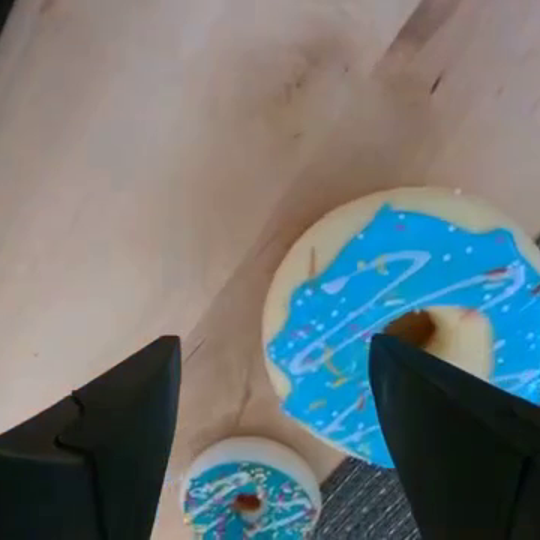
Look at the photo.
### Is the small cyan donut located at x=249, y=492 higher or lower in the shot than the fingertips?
The small cyan donut located at x=249, y=492 is lower in the shot.

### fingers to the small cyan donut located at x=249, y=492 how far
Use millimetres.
Distance from the fingertips to the small cyan donut located at x=249, y=492: 72 millimeters.

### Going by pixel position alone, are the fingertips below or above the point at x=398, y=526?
In the photo, the fingertips are above the point at x=398, y=526.

